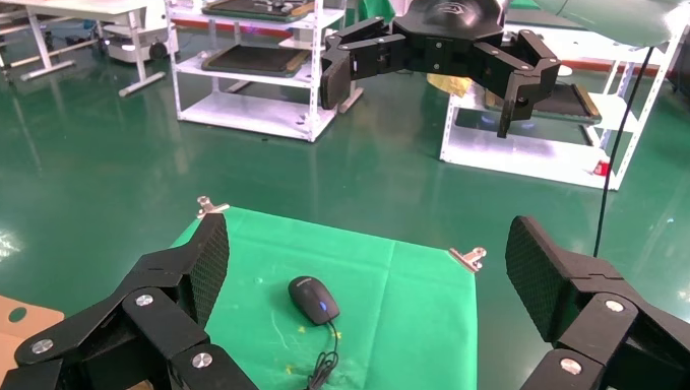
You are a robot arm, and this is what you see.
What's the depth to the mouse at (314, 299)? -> 29.2in.
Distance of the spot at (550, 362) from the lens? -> 3.4in.
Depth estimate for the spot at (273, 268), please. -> 32.8in.
